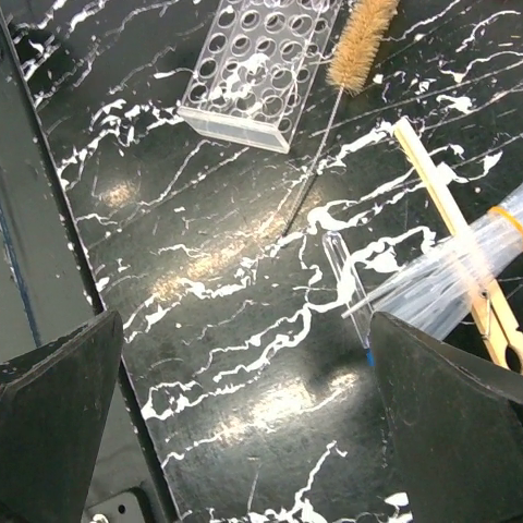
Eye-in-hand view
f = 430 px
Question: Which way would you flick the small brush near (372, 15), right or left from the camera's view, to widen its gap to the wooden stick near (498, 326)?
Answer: Left

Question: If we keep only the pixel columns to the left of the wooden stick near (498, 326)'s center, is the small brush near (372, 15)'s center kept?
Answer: Yes

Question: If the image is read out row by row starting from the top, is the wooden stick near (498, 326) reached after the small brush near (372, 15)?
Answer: Yes

